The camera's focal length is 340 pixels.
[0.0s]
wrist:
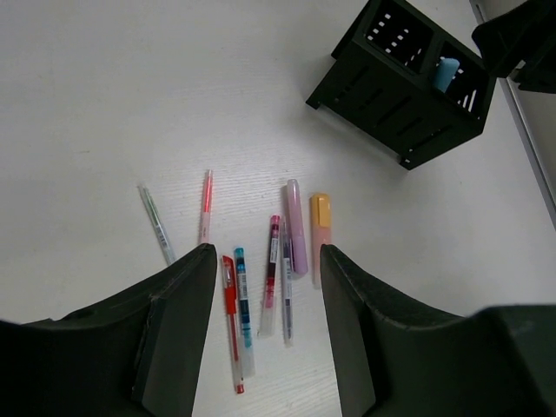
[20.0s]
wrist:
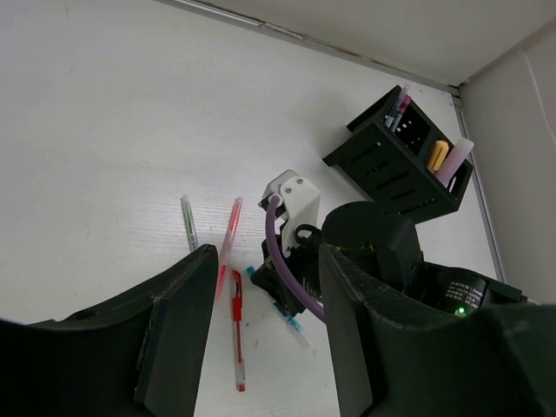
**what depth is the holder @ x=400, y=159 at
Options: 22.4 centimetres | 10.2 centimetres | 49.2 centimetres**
49.2 centimetres

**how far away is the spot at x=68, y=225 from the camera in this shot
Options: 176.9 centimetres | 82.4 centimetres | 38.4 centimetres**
38.4 centimetres

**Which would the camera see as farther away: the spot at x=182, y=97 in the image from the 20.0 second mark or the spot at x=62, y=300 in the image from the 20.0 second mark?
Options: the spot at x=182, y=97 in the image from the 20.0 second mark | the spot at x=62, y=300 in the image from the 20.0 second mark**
the spot at x=182, y=97 in the image from the 20.0 second mark

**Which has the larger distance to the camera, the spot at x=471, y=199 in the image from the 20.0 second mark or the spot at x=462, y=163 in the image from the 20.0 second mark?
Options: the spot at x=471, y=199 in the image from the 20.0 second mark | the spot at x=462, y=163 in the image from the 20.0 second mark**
the spot at x=471, y=199 in the image from the 20.0 second mark

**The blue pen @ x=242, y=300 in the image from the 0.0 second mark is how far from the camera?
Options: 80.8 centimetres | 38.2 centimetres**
38.2 centimetres

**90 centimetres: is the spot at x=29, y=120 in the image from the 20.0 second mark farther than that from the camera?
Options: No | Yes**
No

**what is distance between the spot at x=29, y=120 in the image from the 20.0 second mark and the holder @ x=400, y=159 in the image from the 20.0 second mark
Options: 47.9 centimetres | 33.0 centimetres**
47.9 centimetres

